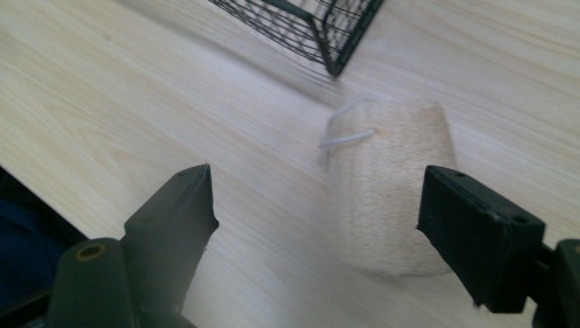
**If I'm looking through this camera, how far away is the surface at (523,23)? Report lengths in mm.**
~173 mm

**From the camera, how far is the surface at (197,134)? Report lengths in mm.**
~222 mm

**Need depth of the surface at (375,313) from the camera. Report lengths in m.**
~0.185 m

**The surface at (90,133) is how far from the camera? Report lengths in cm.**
~24.8 cm

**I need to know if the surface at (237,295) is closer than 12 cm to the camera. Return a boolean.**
false

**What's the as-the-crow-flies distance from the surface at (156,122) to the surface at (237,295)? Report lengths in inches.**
~5.7 in

